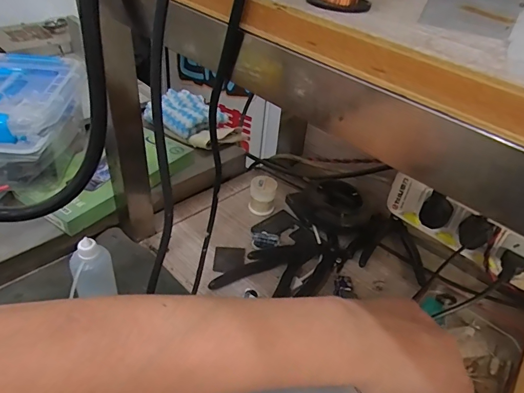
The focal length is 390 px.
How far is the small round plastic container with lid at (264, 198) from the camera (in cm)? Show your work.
Edges: (263, 175), (263, 216)
True size ≈ 5.4 cm
Apparent size = 216 − 175 = 41 px
Depth = focal length × true size / apparent size = 390 × 5.4 / 41 = 51.4 cm
